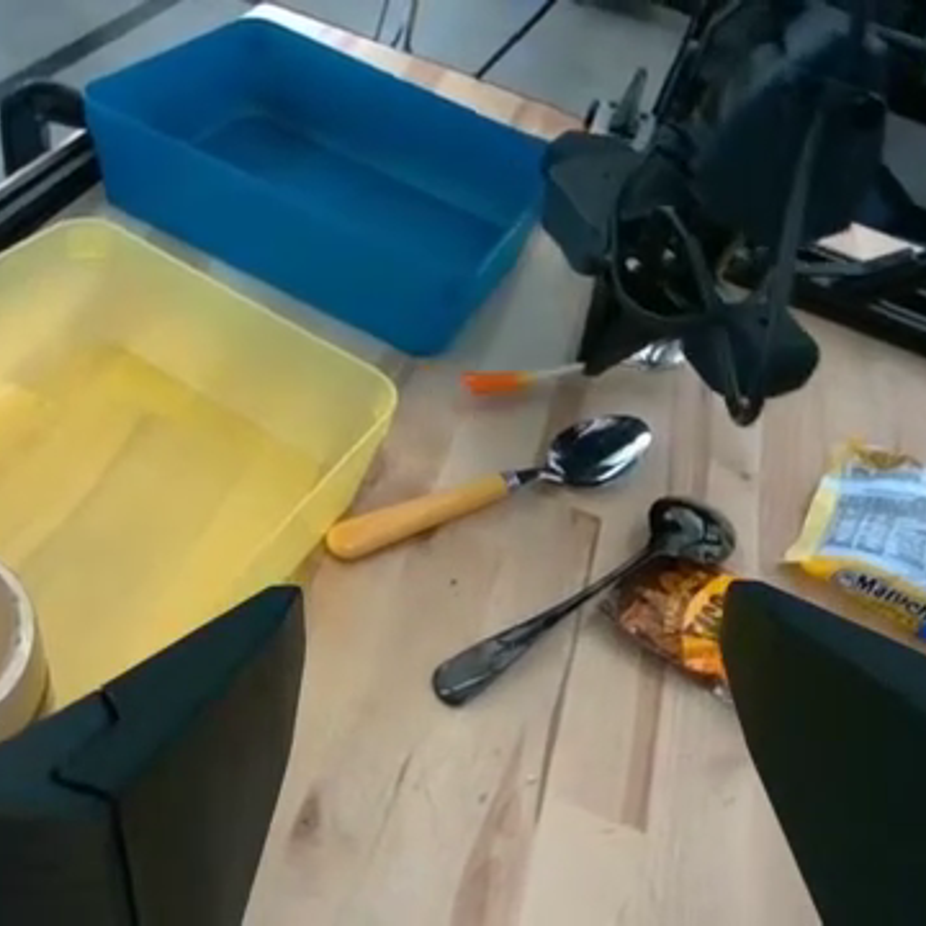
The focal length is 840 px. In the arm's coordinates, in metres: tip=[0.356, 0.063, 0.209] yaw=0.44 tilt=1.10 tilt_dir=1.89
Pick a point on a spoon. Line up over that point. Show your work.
Spoon: pixel (688, 531)
Going straight down, the gripper lands: below the picture
Gap right in the picture ≈ 0.168 m
Gap up in the picture ≈ 0.209 m
Picture right, in the arm's axes = (cos(yaw), sin(yaw)) = (cos(0.44), sin(0.44)) = (0.905, 0.426)
Picture up, in the arm's axes = (-sin(yaw), cos(yaw)) = (-0.426, 0.905)
Move = gap right × picture right + gap up × picture up = 0.168 × (0.905, 0.426) + 0.209 × (-0.426, 0.905) = (0.063, 0.261) m
New position = tip + move = (0.356, 0.063) + (0.063, 0.261) = (0.419, 0.324) m
Distance to move = √(0.063² + 0.261²) = 0.268 m
Lined up before moving (within 0.02 m)? 0.268 ≥ 0.02, so no
